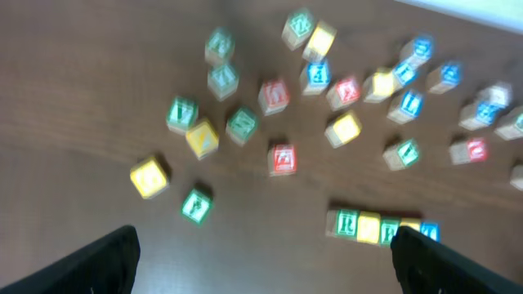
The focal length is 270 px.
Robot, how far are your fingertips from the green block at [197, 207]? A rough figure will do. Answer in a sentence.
Right now, the green block at [197, 207] is 22cm from the gripper tips.
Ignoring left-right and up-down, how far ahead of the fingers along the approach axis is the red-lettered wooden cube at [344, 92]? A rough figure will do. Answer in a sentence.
Only counting the approach direction, the red-lettered wooden cube at [344, 92] is forward of the fingertip plane by 30cm.
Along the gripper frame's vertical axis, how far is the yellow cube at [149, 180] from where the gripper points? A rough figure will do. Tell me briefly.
Move the gripper 9cm down.
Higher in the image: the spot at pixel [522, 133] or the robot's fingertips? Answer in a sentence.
The spot at pixel [522, 133] is higher in the image.
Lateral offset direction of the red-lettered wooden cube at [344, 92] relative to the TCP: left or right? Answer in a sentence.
To reach the red-lettered wooden cube at [344, 92], the hand has to go right.
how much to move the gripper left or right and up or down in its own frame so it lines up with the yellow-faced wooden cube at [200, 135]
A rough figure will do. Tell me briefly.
Shift 8cm to the left and 6cm down.
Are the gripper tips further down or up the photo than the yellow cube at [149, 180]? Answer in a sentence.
In the photo, the gripper tips appear further down.
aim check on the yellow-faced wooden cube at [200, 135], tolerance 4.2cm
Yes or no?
No
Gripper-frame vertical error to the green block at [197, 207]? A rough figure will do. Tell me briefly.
Move 12cm down.
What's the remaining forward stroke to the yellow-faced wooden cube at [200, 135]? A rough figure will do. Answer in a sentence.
Measured along the approach axis, the fingertips are short of the yellow-faced wooden cube at [200, 135] by 22cm.
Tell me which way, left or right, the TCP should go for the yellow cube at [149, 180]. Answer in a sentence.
In this image, the yellow cube at [149, 180] sits on the gripper's left.
